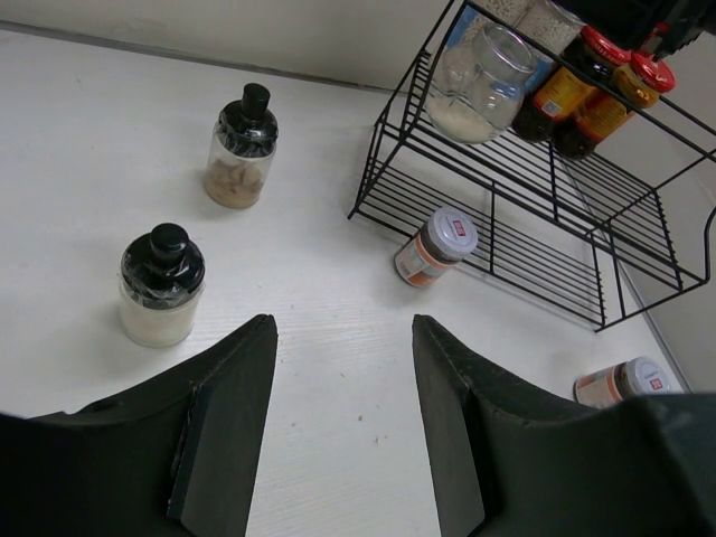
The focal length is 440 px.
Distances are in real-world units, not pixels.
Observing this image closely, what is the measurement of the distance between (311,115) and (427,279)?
0.29m

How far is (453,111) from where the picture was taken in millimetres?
463

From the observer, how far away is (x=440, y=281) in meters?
0.58

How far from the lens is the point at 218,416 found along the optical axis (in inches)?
3.50

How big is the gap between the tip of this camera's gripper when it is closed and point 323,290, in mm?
351

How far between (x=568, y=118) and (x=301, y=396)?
0.47 m

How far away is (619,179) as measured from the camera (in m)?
0.84

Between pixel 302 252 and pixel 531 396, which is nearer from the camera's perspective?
pixel 531 396

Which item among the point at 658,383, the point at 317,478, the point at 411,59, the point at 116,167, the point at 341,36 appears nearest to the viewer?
the point at 317,478

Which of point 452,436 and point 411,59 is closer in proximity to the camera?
point 452,436

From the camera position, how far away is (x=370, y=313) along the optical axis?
1.675ft

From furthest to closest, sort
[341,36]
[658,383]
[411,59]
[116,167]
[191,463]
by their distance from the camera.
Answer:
[411,59]
[341,36]
[658,383]
[116,167]
[191,463]

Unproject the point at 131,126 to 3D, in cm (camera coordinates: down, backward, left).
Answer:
(-16.7, -48.9, 25.9)

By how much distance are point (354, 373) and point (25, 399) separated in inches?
11.22

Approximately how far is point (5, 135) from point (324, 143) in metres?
0.35

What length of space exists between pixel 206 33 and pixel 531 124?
438 millimetres

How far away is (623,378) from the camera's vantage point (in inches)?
20.66

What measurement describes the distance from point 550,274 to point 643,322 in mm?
202

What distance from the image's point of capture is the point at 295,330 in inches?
18.16

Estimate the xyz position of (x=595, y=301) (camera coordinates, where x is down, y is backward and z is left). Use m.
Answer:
(0.043, -0.704, -0.380)

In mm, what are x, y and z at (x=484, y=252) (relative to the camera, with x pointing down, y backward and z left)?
(-33, -644, -182)

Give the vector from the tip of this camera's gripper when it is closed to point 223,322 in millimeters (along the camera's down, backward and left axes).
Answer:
(31, -282, 130)

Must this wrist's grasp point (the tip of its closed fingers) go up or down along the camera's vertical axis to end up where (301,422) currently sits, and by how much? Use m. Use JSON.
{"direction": "down", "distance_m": 0.125}

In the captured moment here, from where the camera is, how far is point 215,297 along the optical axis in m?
0.44

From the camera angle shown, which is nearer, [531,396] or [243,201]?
[531,396]

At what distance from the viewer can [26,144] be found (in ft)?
1.40

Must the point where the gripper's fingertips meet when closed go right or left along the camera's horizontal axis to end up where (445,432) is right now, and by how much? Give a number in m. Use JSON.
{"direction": "right", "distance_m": 0.024}
